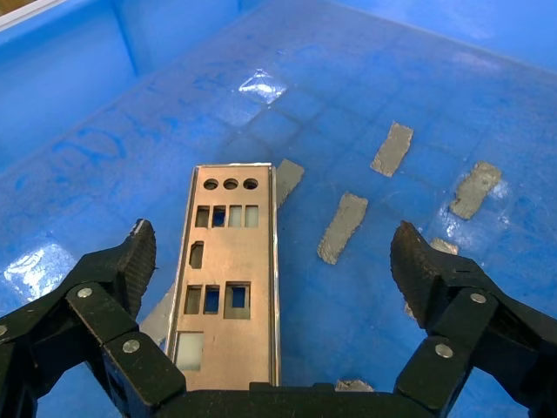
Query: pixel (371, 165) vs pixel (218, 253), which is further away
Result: pixel (371, 165)
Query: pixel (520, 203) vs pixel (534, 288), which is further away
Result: pixel (520, 203)
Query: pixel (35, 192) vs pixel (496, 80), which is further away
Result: pixel (496, 80)
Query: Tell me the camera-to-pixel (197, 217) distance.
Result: approx. 20.2cm
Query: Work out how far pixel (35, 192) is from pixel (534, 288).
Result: approx. 28.3cm
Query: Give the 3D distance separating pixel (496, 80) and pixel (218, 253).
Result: approx. 24.8cm
